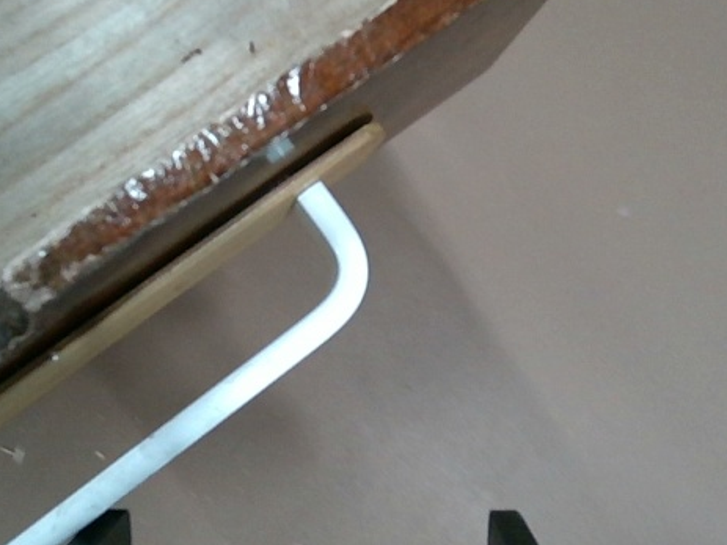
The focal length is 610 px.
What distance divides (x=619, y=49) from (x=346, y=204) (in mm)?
176

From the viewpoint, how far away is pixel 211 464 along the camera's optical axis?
273 mm

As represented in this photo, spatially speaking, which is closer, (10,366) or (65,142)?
(10,366)

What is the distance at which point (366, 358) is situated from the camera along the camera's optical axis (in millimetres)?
292

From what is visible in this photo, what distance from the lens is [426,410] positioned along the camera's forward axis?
0.961 ft

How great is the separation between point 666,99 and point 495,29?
0.23 meters

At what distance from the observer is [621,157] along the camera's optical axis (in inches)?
13.05

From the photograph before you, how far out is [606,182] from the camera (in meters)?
0.33

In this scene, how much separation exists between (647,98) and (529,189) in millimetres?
88

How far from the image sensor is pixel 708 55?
1.150 ft

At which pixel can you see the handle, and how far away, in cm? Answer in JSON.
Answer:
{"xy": [234, 385], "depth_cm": 13.5}

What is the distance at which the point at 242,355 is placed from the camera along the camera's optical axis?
0.929ft

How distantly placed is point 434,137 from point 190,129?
0.446ft

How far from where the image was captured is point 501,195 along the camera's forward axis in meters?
0.32

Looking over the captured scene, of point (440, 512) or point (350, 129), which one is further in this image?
point (440, 512)

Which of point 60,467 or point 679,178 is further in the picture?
point 679,178

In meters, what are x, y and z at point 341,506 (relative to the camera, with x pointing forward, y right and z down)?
(0.279, -0.010, 0.110)

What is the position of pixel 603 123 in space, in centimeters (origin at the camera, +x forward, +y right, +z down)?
(33.3, 12.8, -7.9)
